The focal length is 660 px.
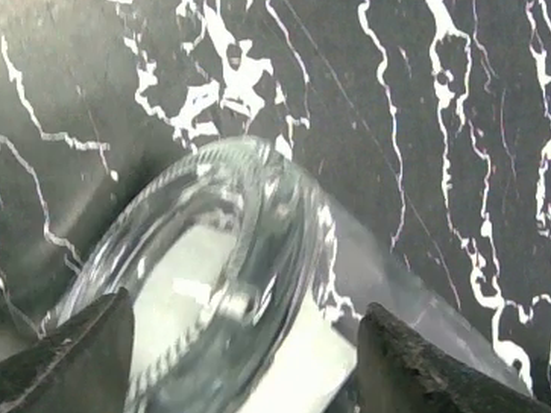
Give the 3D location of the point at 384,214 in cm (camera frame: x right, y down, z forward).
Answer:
(4.5, 0.4, 27.4)

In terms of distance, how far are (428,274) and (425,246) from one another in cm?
1.3

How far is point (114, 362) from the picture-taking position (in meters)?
0.125

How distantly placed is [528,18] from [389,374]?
0.806 feet

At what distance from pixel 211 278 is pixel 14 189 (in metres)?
0.069

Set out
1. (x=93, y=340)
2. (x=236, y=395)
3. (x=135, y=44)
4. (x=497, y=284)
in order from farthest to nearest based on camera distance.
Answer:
(x=497, y=284), (x=135, y=44), (x=236, y=395), (x=93, y=340)

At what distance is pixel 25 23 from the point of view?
18.8 centimetres

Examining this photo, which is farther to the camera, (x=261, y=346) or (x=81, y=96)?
(x=81, y=96)

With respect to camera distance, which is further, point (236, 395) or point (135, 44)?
point (135, 44)

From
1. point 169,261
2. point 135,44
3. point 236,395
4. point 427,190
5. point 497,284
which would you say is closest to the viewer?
point 236,395

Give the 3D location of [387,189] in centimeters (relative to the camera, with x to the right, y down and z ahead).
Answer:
(4.6, -0.7, 27.3)

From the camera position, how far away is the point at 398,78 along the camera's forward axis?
26.8 centimetres

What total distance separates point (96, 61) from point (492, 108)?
0.598 ft

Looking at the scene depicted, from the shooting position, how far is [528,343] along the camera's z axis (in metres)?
0.342

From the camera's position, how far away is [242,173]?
0.607ft

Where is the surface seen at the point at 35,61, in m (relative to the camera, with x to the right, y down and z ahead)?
(-0.070, -0.042, 0.191)

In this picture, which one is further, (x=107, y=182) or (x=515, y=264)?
(x=515, y=264)

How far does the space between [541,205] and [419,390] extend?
0.873ft

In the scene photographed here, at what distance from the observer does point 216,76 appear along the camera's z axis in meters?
0.223

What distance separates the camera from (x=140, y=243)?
0.196 m

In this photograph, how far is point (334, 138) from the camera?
0.254 m

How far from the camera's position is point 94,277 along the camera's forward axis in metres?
0.202
